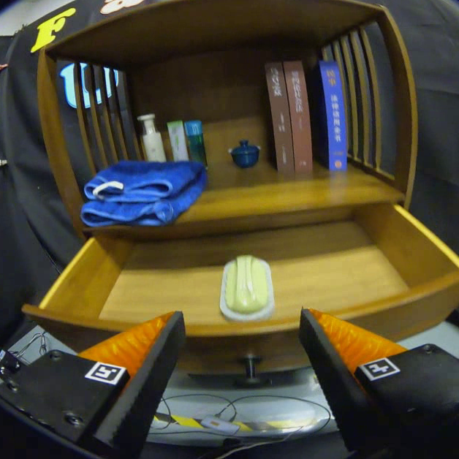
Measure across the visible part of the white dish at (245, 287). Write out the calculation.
Real span ≈ 7.6 cm
Edge pixels: (220, 288), (273, 288)
Span in pixels = 273 − 220 = 53 px
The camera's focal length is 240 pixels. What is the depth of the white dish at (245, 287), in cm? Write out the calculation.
Depth = focal length × real span ÷ span in pixels = 240 × 7.6 ÷ 53 = 34.4 cm
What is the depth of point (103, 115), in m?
0.406
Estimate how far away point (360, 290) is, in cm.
30.2
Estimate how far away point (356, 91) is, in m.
0.392
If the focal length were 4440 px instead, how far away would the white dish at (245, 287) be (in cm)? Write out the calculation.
Depth = focal length × real span ÷ span in pixels = 4440 × 7.6 ÷ 53 = 636.7 cm
